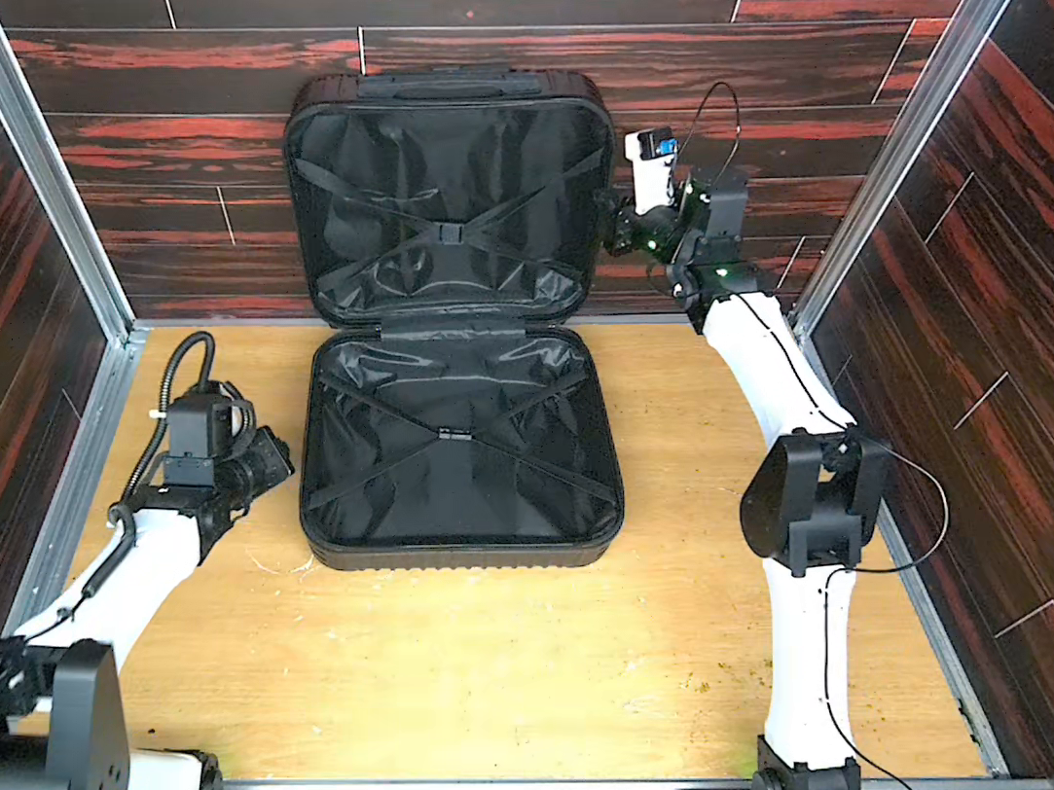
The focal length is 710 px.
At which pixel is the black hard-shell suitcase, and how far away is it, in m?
(450, 223), 0.978 m
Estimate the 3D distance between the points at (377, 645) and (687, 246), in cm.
59.3
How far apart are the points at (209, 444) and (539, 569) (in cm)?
45.9
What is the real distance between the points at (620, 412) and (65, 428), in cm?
86.3
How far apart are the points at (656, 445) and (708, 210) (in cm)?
43.2
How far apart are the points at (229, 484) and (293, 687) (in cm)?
28.7
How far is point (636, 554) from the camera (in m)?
0.953
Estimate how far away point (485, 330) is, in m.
1.085
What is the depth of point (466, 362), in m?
1.127
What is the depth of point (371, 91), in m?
0.859
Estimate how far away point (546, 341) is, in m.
1.088
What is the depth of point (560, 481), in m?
0.914
